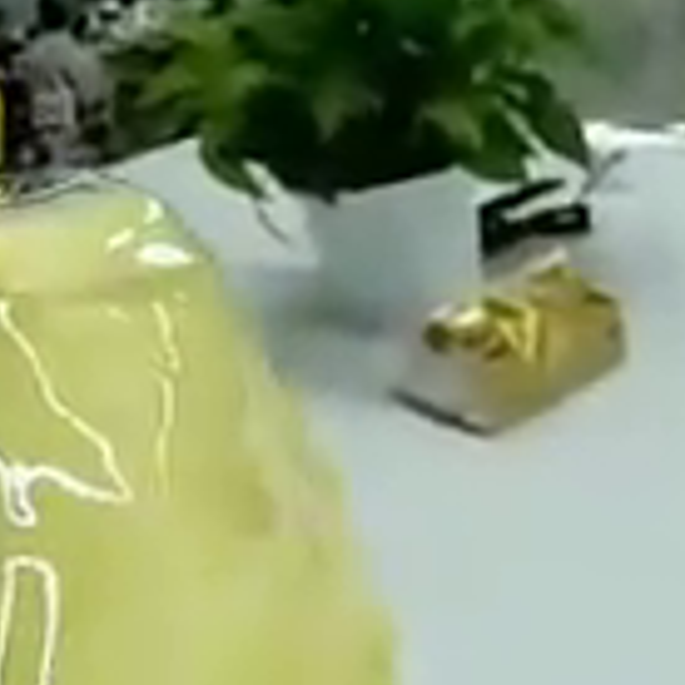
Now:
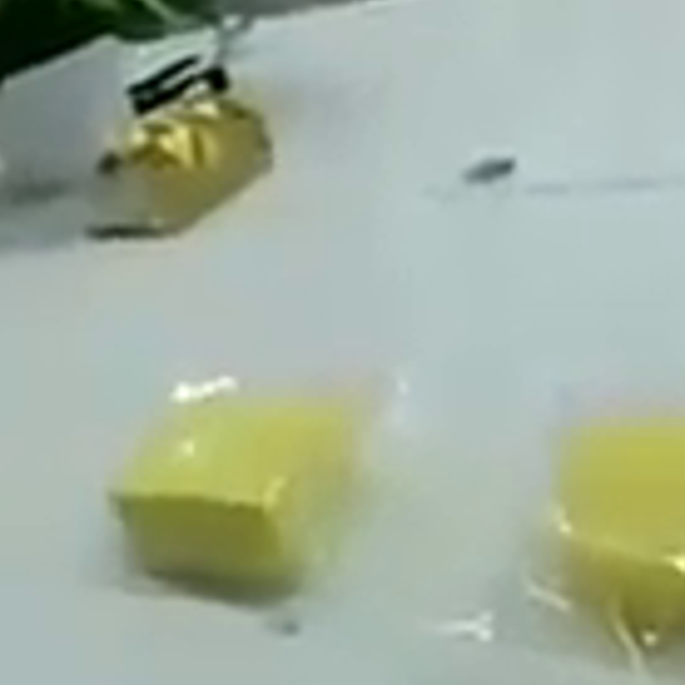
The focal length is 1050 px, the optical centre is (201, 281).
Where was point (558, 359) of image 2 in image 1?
out of view
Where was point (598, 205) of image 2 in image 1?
out of view
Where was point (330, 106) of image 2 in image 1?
out of view
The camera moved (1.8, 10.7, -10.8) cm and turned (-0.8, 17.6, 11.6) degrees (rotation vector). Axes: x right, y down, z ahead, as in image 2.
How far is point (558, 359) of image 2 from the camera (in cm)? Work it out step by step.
Match in image 1: out of view, so can't triangulate
Depth by eye ≈ 47.1 cm
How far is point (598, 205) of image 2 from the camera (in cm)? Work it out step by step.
Match in image 1: out of view, so can't triangulate
Depth by eye ≈ 59.4 cm
